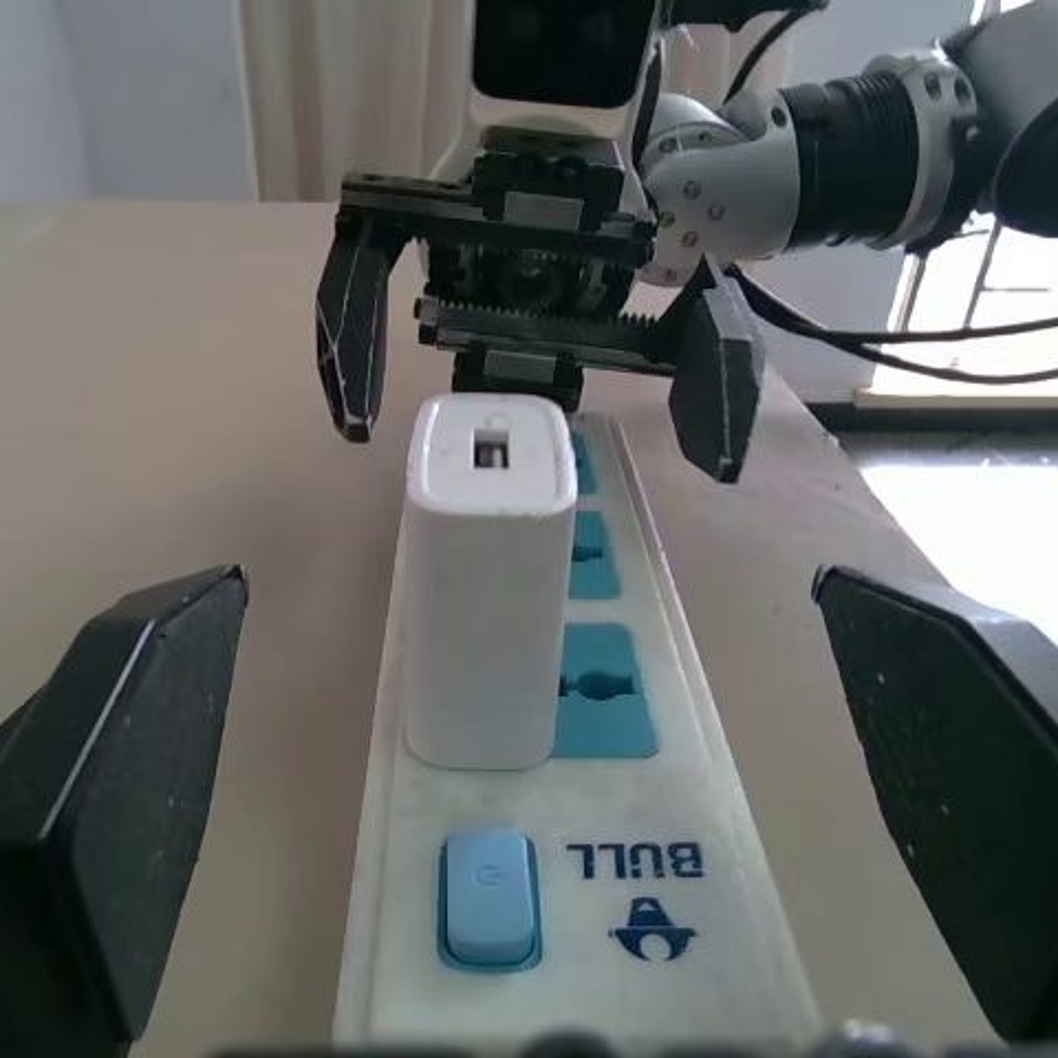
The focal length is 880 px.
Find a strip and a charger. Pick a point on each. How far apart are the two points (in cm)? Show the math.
Strip: pixel (622, 884), depth ≈ 11.6 cm
Charger: pixel (492, 583), depth ≈ 11.6 cm
Gap across the image ≈ 4.4 cm
Depth gap = 11.6 - 11.6 = 0.0 cm
Straight-line distance = √(gap across the image² + depth gap²) = √(4.4² + 0.0²) = 4.4 cm
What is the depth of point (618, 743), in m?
0.14
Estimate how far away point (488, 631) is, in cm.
12.0
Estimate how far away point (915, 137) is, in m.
0.28
